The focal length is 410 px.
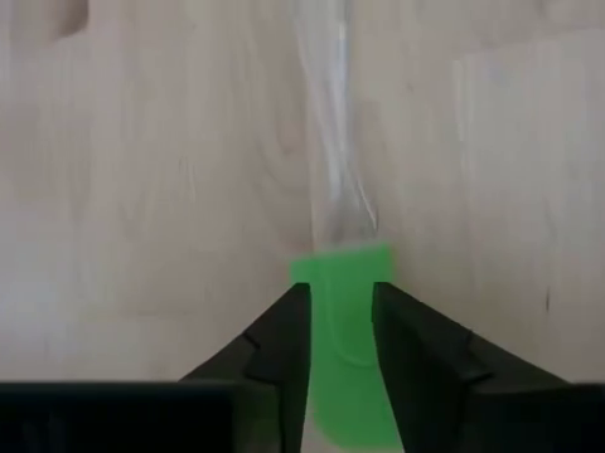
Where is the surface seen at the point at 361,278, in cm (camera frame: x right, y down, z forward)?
(1.8, 1.6, 12.8)

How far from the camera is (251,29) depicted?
0.15 metres

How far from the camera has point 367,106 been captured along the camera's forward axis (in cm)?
13.4

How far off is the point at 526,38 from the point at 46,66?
0.20 meters

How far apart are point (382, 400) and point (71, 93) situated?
7.22 inches

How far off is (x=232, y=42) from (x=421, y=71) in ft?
0.24

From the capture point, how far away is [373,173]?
13.1 cm

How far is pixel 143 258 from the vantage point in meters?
0.16

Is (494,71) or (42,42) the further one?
(42,42)

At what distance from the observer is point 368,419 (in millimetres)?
124

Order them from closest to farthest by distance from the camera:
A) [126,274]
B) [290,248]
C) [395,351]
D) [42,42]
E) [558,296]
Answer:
[395,351] < [558,296] < [290,248] < [126,274] < [42,42]

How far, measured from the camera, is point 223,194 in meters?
0.15

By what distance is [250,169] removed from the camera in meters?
0.15

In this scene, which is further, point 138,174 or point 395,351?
point 138,174

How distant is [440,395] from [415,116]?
0.09 m

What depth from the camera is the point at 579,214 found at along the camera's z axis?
111 mm

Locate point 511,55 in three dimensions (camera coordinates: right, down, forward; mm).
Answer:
(62, -50, 120)
